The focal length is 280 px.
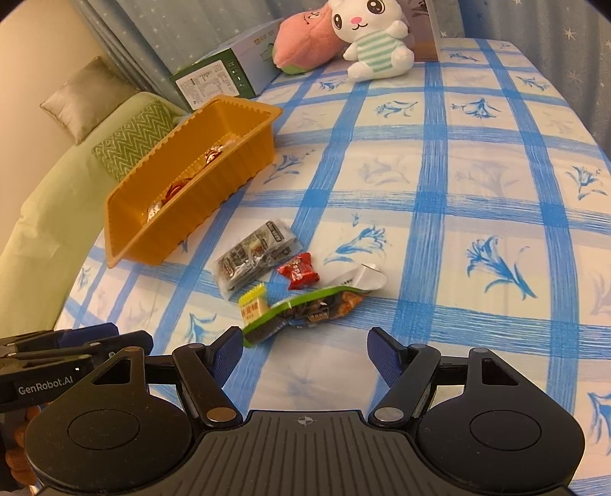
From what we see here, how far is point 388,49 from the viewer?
32.6 centimetres

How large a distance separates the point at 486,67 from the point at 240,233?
1.565 ft

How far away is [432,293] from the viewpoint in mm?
195

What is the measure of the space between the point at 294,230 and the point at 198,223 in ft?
0.458

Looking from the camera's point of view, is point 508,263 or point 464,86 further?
point 464,86

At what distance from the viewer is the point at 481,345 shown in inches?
6.34

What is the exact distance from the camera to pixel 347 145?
318 millimetres

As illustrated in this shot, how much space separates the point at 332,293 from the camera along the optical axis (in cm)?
19.6

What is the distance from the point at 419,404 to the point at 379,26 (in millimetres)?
467

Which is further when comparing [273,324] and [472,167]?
[472,167]

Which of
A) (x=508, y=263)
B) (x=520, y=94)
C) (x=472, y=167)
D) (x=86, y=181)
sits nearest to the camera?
(x=508, y=263)

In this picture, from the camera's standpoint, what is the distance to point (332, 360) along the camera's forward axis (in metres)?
0.198

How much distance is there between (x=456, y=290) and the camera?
188mm

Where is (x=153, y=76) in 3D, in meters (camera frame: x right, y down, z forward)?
(-0.791, -0.982, 1.097)

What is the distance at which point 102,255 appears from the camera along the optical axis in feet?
1.394

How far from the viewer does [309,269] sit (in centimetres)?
22.6

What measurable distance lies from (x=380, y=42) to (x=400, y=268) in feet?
1.171

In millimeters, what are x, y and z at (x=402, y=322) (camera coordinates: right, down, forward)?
(70, 42, 193)

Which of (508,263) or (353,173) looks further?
(353,173)

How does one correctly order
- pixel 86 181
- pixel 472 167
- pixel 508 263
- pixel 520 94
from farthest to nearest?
pixel 86 181 → pixel 520 94 → pixel 472 167 → pixel 508 263

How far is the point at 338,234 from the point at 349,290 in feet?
0.248

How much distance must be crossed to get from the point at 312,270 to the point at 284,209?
10.0 centimetres

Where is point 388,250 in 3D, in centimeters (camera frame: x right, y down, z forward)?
(6.9, -1.1, 22.9)
